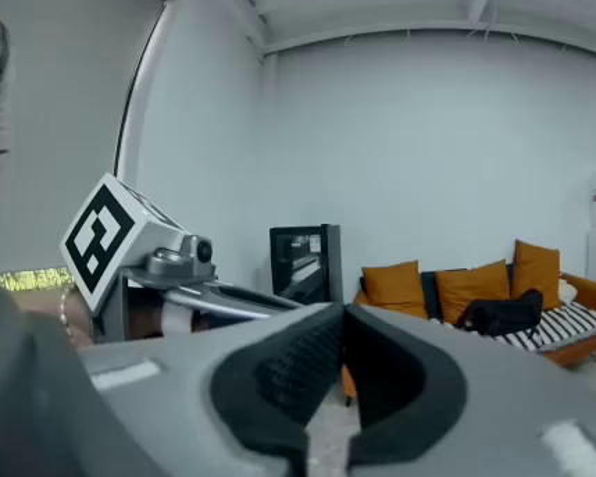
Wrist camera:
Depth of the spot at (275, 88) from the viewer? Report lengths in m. 1.70 m, roughly.
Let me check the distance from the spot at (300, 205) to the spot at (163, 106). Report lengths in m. 1.17 m or so.
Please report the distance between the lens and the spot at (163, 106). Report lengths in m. Roughly 0.95 m from the viewpoint.
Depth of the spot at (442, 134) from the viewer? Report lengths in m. Approximately 1.21 m.
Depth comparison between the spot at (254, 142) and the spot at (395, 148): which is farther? Farther: the spot at (254, 142)
